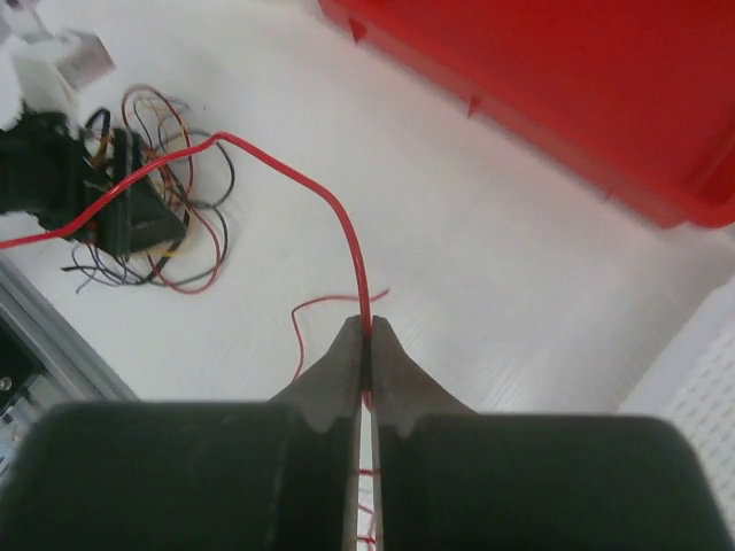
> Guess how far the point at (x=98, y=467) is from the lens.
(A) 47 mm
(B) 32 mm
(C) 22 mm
(B) 32 mm
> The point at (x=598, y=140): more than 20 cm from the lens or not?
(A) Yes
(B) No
(A) Yes
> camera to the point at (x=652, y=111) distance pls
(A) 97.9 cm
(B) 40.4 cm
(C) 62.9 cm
(B) 40.4 cm
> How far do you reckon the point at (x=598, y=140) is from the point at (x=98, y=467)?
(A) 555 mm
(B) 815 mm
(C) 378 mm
(C) 378 mm
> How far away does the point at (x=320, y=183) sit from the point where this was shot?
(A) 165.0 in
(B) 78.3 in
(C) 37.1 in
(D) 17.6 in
(D) 17.6 in
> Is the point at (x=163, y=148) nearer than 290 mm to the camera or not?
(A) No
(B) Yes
(A) No
